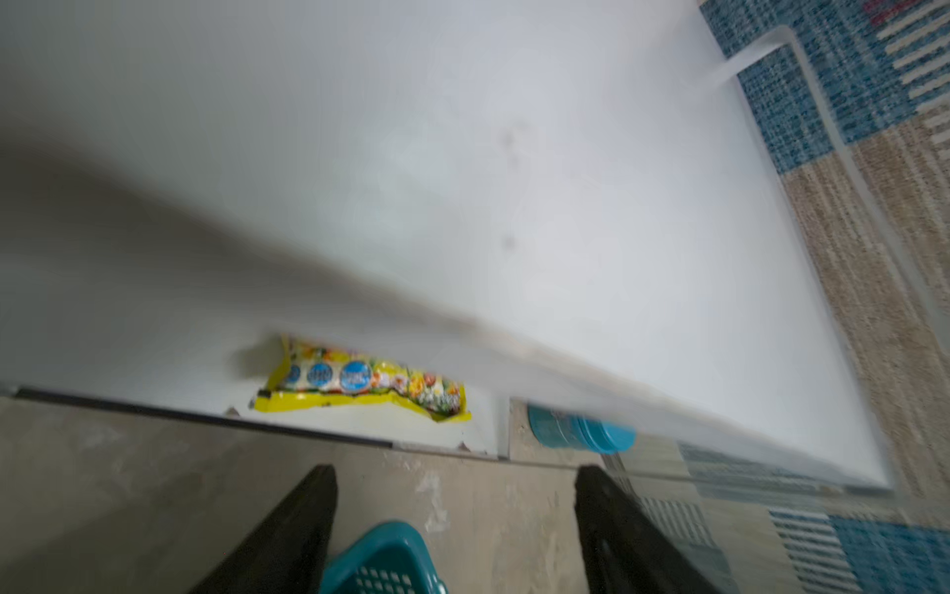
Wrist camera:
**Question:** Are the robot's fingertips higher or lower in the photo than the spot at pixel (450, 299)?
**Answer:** Lower

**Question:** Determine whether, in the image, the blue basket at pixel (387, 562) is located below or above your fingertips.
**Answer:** Below

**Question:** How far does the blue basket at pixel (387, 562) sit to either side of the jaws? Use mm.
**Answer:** Left by 51 millimeters

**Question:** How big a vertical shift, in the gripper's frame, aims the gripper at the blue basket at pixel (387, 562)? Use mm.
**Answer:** Down by 184 millimeters

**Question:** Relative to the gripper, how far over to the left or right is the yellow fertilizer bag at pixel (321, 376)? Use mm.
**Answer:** Left by 64 millimeters

